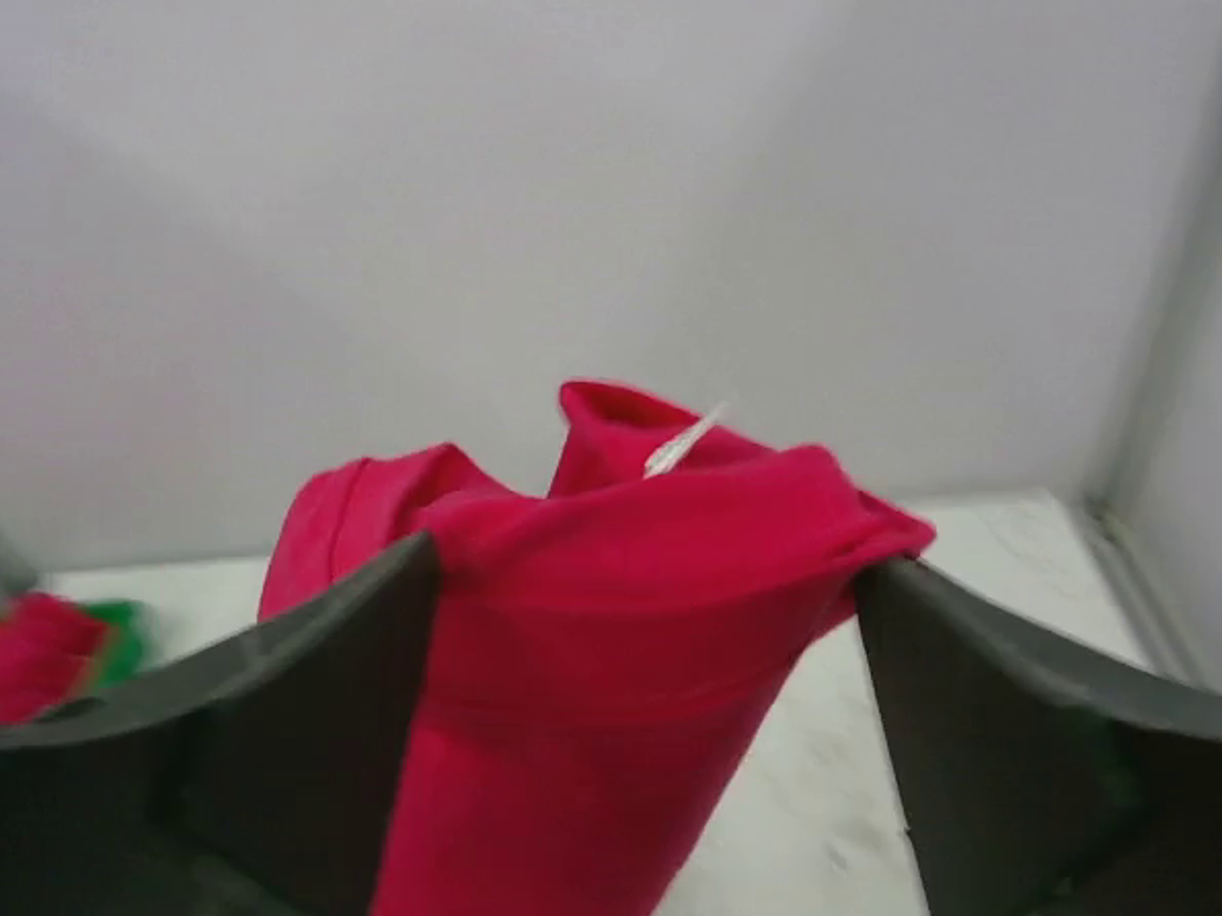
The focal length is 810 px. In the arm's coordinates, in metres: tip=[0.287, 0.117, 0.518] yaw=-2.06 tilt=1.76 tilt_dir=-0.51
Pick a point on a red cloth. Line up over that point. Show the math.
Red cloth: at (627, 617)
Where the gripper would land: (643, 555)
Gap right in the image ≈ -0.002 m
Gap up in the image ≈ -0.017 m
Image right, in the arm's axes = (cos(yaw), sin(yaw)) = (cos(-2.06), sin(-2.06)) = (-0.470, -0.883)
Image up, in the arm's axes = (-sin(yaw), cos(yaw)) = (0.883, -0.470)
Move = gap right × image right + gap up × image up = -0.002 × (-0.470, -0.883) + (-0.017) × (0.883, -0.470) = (-0.014, 0.010) m
New position = tip + move = (0.287, 0.117) + (-0.014, 0.010) = (0.273, 0.127) m
Length of the move = √((-0.014)² + 0.010²) = 0.017 m
Already lined up (within 0.02 m)? 0.017 < 0.02, so yes
